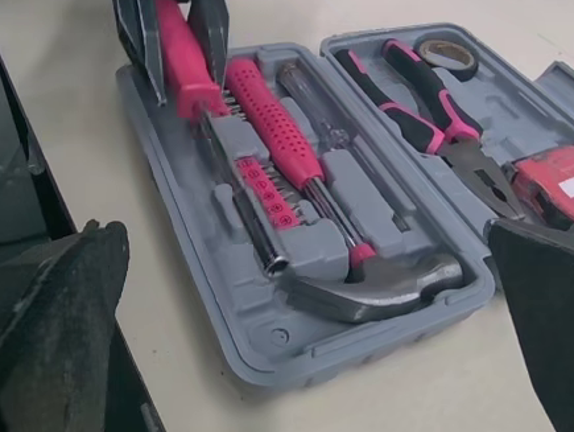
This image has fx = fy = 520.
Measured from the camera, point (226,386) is 19 centimeters away.
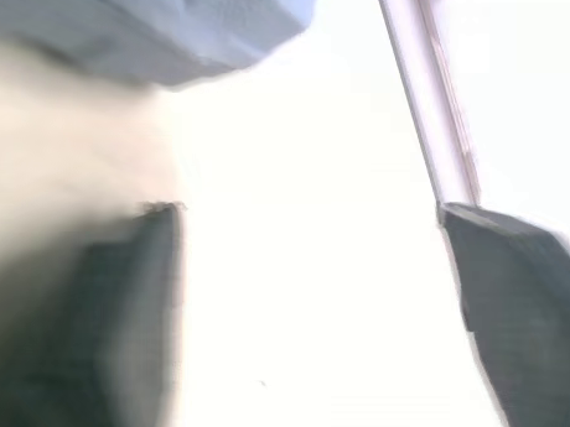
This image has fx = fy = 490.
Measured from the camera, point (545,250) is 7 centimeters away.
